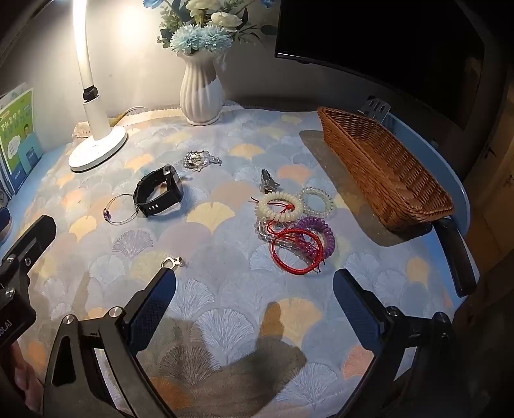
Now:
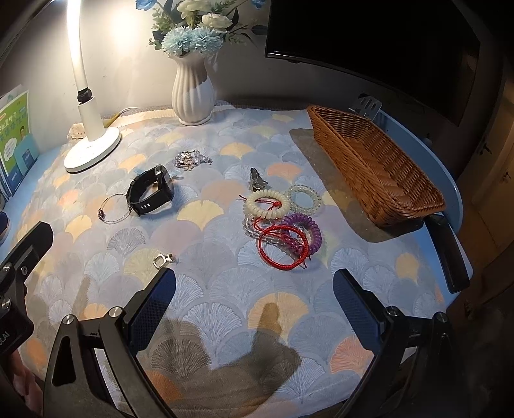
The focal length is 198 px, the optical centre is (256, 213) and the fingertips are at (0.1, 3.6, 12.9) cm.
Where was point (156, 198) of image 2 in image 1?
[164, 199]
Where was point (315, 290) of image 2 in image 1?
[329, 295]
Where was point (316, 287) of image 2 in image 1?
[330, 292]
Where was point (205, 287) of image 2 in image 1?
[216, 293]
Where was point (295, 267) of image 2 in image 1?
[309, 272]
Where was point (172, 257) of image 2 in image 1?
[182, 261]
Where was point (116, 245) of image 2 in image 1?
[122, 247]
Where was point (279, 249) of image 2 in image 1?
[292, 253]
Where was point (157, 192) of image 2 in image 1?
[166, 193]
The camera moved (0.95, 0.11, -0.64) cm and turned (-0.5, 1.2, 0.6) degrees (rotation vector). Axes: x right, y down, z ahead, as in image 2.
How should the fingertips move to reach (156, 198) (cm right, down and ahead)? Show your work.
In image 1: (164, 199)
Lens distortion: small
Without the rotation = (164, 199) rotated by (0.5, -1.2, -0.6) degrees = (159, 198)
Disparity in x = 159 - 156 = 3 px, too small to triangulate
Depth: about 22.3 cm
Right of the camera: about -12.3 cm
Down from the camera: about -1.9 cm
From the fingertips = (right, down, depth) - fingertips = (-12.3, -1.9, 22.3) - (0.1, 3.6, 12.9) = (-12.4, -5.5, 9.4) cm
Would closing now pinch that exact spot? no
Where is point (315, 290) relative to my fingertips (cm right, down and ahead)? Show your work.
In image 1: (329, 295)
Lens distortion: too large to triangulate
Depth: about 18.7 cm
Right of the camera: about 6.1 cm
Down from the camera: about 7.9 cm
From the fingertips = (right, down, depth) - fingertips = (6.1, 7.9, 18.7) - (0.1, 3.6, 12.9) = (6.0, 4.3, 5.8) cm
Would closing now pinch that exact spot? no
